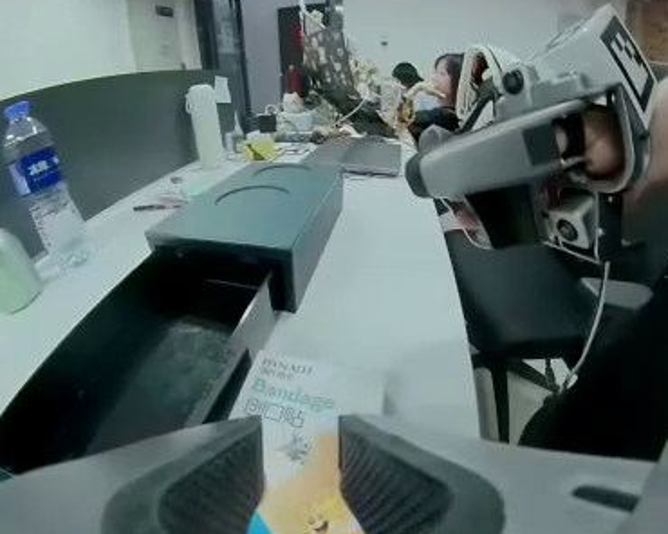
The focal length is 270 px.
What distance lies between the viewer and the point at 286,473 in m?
0.111

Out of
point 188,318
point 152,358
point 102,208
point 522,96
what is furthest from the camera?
point 102,208

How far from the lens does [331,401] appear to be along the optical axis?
0.147m

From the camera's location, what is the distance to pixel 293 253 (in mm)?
203

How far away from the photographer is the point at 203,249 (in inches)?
8.43

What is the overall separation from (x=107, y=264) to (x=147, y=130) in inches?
13.86

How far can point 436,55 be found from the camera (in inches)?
102.02

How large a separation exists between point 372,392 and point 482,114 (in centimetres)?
136.1

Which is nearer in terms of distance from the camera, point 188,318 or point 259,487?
point 259,487

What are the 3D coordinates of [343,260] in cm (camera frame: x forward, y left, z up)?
(30.4, -1.1, 0.7)

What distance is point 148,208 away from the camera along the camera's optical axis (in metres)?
0.432

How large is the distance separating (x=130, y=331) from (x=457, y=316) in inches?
11.50

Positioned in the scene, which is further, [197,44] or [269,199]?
[197,44]

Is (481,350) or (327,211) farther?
(481,350)

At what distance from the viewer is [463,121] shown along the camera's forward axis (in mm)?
1132

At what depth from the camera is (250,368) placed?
0.160 metres

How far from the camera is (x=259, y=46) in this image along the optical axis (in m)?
2.920

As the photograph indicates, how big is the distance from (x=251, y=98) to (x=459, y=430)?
416.4 cm

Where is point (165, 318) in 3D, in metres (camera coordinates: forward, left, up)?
(0.221, 0.156, -0.046)

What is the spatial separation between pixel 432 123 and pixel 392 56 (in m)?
2.295

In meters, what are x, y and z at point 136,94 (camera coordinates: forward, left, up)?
(0.416, 0.382, 0.356)

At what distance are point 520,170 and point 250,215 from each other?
0.208 metres

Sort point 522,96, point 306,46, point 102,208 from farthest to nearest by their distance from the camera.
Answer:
point 306,46
point 102,208
point 522,96
